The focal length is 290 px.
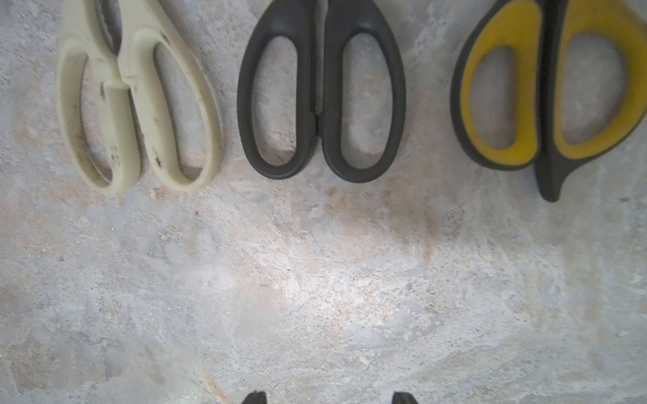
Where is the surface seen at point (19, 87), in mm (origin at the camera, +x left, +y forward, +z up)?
(159, 163, 55)

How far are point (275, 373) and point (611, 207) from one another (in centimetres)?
18.9

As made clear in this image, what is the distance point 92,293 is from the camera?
18.4 cm

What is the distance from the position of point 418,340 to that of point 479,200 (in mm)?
76

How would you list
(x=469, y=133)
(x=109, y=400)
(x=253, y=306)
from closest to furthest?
(x=469, y=133)
(x=253, y=306)
(x=109, y=400)

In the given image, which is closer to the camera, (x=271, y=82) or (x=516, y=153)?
(x=516, y=153)

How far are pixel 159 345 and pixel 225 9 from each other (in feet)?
0.60

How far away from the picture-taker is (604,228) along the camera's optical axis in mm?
123

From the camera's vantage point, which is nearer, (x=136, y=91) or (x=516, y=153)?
(x=516, y=153)

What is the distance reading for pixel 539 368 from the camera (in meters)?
0.14

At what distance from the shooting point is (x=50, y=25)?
0.501 ft

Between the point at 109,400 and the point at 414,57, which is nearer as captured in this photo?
the point at 414,57

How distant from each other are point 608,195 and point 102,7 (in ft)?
0.78

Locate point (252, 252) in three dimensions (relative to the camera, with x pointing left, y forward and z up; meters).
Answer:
(0.039, 0.157, -0.026)

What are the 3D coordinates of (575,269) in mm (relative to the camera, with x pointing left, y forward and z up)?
(-117, 128, -29)

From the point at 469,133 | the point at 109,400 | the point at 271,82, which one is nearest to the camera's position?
the point at 469,133

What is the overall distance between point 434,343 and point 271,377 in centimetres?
10.1

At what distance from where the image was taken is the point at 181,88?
14.8cm

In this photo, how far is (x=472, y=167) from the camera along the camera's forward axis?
0.421ft

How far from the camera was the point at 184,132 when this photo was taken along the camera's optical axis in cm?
15.2

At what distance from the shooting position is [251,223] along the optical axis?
154mm

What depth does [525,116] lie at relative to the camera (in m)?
0.11

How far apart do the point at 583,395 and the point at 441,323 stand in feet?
0.27
